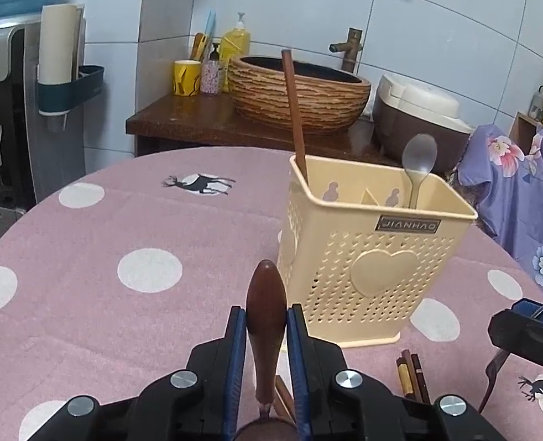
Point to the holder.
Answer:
(377,267)

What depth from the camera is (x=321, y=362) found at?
0.085 metres

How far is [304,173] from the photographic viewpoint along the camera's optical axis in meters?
0.253

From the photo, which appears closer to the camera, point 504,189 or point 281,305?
point 281,305

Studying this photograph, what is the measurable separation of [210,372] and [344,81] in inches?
38.90

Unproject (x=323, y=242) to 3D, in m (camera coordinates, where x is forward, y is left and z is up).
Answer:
(0.215, -0.033, -0.014)

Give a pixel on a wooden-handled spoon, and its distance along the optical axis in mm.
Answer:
(266,300), 121 mm

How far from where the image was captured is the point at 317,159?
10.05 inches

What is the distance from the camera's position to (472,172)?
71.1 cm

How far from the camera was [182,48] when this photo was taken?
3.227 feet

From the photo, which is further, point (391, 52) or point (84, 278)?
point (391, 52)

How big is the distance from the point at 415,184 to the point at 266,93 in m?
0.540

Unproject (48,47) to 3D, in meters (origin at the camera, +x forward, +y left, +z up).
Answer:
(0.487, 0.426, 0.337)

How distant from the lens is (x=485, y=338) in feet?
1.059

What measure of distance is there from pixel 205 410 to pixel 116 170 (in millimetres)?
510

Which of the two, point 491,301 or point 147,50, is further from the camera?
point 147,50

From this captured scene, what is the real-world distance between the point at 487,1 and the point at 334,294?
1265 millimetres

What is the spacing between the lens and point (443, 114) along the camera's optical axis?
0.643 meters

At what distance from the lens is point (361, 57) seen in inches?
40.61
